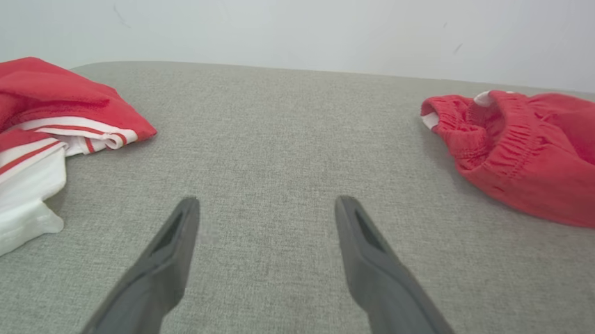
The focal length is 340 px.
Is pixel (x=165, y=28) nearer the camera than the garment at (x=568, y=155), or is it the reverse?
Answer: the garment at (x=568, y=155)
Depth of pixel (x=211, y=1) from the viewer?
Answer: 61.2cm
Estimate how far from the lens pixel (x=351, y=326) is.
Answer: 16.8cm
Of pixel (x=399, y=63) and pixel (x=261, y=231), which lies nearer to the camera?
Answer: pixel (x=261, y=231)
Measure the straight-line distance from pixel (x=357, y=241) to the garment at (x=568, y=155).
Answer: 19.4cm
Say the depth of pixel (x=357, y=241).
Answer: 8.9cm
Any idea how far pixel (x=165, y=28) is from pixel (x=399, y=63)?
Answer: 43.7cm
